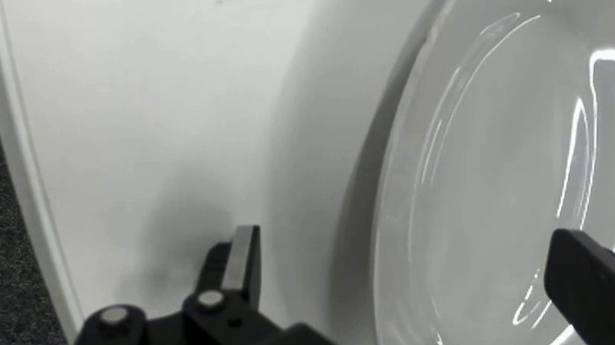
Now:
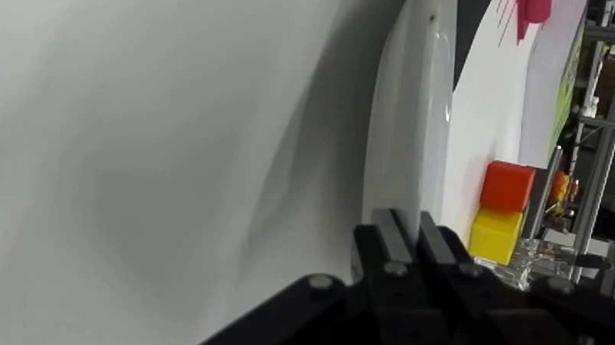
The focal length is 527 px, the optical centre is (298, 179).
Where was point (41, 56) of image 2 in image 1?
[246, 130]
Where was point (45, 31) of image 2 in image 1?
[247, 112]
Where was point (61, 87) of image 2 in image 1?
[261, 149]
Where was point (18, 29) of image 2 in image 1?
[230, 115]
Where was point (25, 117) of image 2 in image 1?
[239, 175]
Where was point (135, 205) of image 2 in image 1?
[321, 233]
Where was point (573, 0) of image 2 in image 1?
out of view
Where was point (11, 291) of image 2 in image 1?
hidden
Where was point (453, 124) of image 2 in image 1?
out of view
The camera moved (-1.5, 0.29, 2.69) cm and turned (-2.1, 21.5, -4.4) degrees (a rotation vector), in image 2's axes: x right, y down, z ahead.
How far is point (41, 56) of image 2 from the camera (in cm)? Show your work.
Same point in image 1: (246, 130)
Lens distortion: small
With the camera's turn undone = (246, 130) rotated by (2.1, -21.5, 4.4) degrees = (33, 91)
Shift in y = 91 − 56 = 35 px
Pixels from centre = 91 − 179 = -88 px
Depth = (focal length × move down − pixels from centre × move ahead) ÷ shift = (527 × 0.29 − (-88) × 2.69) ÷ 35 = (152.83 − (-236.72)) ÷ 35 = 389.55 ÷ 35 = 11.1 cm
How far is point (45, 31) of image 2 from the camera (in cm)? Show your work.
Same point in image 1: (247, 112)
Lens distortion: small
With the camera's turn undone = (247, 112) rotated by (2.1, -21.5, 4.4) degrees = (36, 71)
Shift in y = 71 − 31 = 40 px
Pixels from centre = 71 − 179 = -108 px
Depth = (focal length × move down − pixels from centre × move ahead) ÷ shift = (527 × 0.29 − (-108) × 2.69) ÷ 40 = (152.83 − (-290.52)) ÷ 40 = 443.35 ÷ 40 = 11.1 cm
